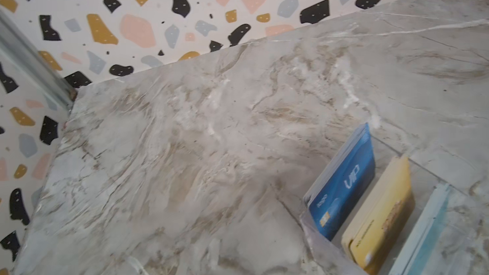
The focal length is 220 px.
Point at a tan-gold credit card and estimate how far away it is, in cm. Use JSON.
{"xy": [370, 235], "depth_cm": 16.9}
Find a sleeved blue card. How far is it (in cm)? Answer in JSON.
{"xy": [337, 190], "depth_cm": 18.0}
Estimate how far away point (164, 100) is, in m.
0.380
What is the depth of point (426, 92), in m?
0.290
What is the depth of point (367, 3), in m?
0.424
